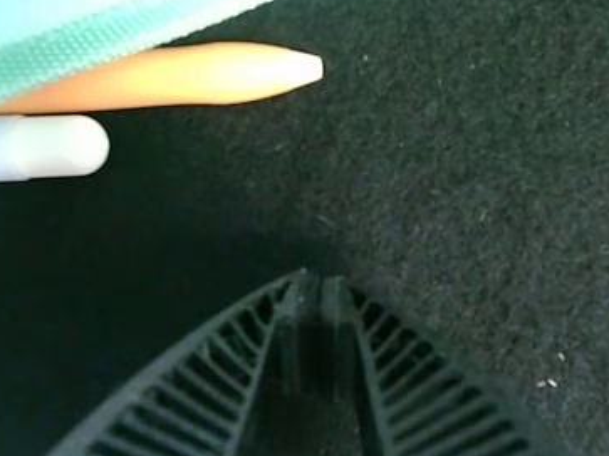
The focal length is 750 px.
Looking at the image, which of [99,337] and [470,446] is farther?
[99,337]

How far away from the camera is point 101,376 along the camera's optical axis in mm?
154

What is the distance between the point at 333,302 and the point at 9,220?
71 millimetres

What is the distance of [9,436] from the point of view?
0.15 metres

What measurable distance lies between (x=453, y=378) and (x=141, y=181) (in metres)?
0.08

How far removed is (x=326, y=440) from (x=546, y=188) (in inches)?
2.57

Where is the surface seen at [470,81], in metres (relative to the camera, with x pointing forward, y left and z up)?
(0.152, -0.034, 0.030)

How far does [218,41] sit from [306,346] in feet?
0.22

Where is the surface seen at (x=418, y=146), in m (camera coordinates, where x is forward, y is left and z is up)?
(0.152, -0.023, 0.017)

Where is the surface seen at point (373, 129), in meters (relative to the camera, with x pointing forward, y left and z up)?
(0.153, -0.014, 0.020)

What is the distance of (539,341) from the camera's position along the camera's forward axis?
0.479 feet

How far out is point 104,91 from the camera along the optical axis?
0.15m

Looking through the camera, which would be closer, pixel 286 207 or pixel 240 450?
pixel 240 450

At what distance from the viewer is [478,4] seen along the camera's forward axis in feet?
0.50

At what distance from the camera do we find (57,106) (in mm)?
148

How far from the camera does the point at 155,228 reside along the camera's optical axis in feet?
0.51

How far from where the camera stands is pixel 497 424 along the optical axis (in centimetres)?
9.6

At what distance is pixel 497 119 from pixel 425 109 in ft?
0.05

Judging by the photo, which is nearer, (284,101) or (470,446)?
(470,446)

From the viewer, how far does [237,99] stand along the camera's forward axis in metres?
0.15

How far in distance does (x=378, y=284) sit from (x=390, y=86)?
4.1 cm
